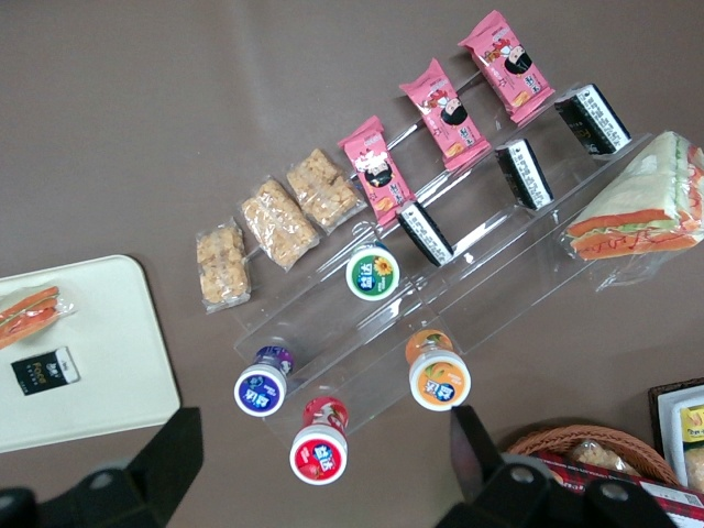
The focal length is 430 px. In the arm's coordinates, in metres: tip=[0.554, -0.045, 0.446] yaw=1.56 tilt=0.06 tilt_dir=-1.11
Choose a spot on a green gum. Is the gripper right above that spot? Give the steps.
Green gum: at (373, 274)
Where the gripper would land: (362, 274)
Offset right in the image ≈ 0.011 m
Offset up in the image ≈ -0.001 m
Image right, in the arm's axes = (cos(yaw), sin(yaw)) = (cos(1.56), sin(1.56)) = (0.011, 1.000)
Image up, in the arm's axes = (-sin(yaw), cos(yaw)) = (-1.000, 0.011)
Move = offset right * image right + offset up * image up = 0.011 * (0.011, 1.000) + (-0.001) * (-1.000, 0.011) = (0.001, 0.011) m
New position = tip + move = (0.554, -0.045) + (0.001, 0.011) = (0.555, -0.034) m
Length of the move = sqrt(0.001^2 + 0.011^2) = 0.011 m
Lined up (within 0.02 m)? 0.011 < 0.02, so yes
